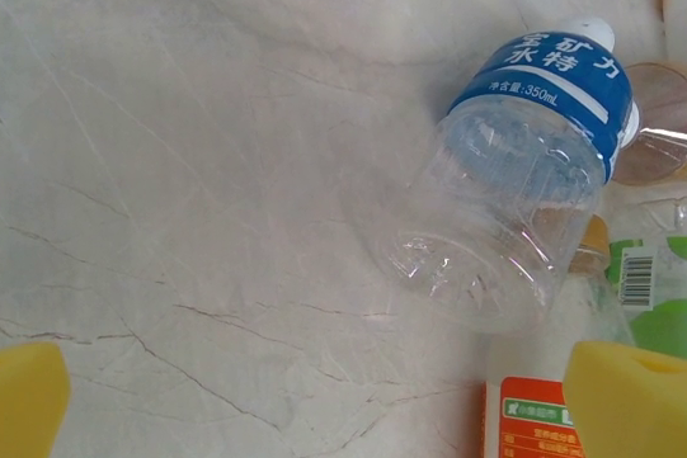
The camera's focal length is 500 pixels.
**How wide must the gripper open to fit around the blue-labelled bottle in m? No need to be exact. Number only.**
0.07

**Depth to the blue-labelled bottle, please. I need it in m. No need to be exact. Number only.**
0.16

